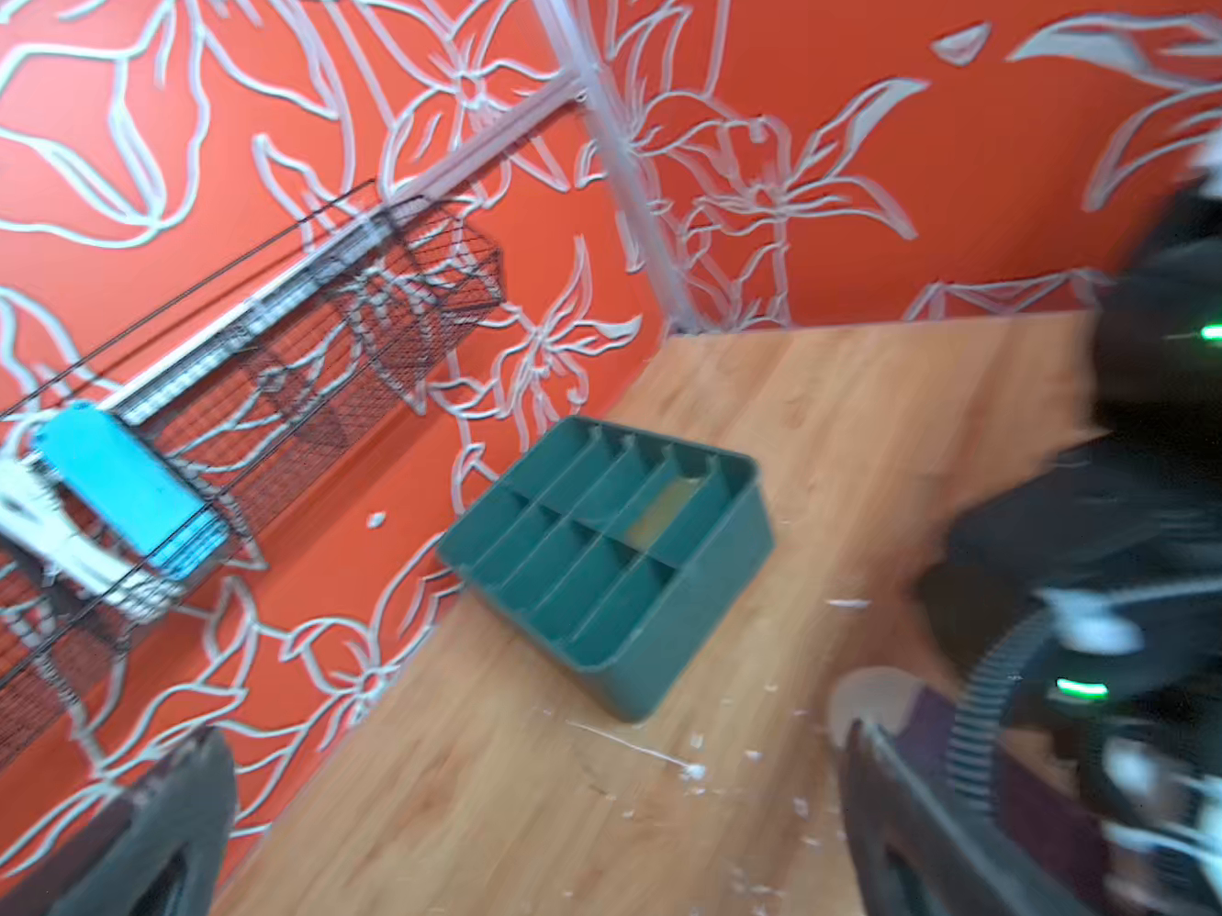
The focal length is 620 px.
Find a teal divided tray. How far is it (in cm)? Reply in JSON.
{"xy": [615, 542], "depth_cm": 59.3}
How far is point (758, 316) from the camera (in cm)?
95.0
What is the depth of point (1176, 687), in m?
0.226
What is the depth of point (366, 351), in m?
0.693
